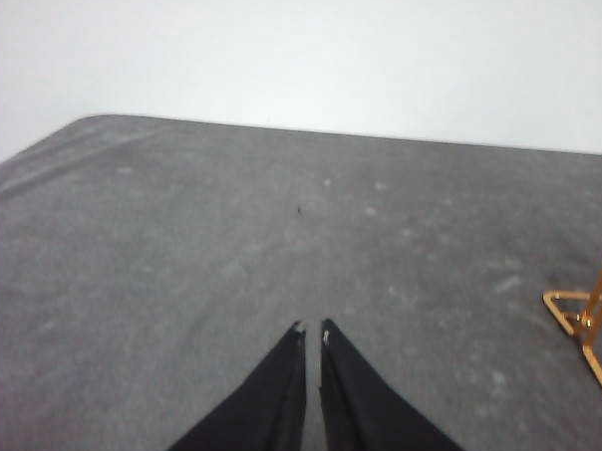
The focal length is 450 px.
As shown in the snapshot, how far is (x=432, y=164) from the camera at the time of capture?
62.9 centimetres

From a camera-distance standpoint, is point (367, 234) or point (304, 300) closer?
point (304, 300)

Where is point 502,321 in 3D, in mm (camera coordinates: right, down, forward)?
(154, 73, 343)

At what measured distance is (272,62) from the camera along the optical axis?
69.1 centimetres

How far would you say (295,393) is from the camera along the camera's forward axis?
98 millimetres

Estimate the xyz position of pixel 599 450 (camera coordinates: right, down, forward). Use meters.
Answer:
(0.168, 0.127, 0.249)

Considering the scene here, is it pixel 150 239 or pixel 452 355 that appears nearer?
pixel 452 355

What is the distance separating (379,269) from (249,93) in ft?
1.42

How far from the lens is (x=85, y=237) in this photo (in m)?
0.41

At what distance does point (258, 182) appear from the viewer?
0.54 metres

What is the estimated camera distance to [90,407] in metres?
0.26

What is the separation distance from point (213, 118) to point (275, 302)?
470 mm

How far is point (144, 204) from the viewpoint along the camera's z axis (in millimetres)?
470

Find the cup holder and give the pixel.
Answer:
(585,321)

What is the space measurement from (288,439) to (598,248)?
18.39 inches

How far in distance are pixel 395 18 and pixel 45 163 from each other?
50.3 cm

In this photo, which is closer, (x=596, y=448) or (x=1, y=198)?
(x=596, y=448)

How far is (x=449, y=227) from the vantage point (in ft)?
1.54
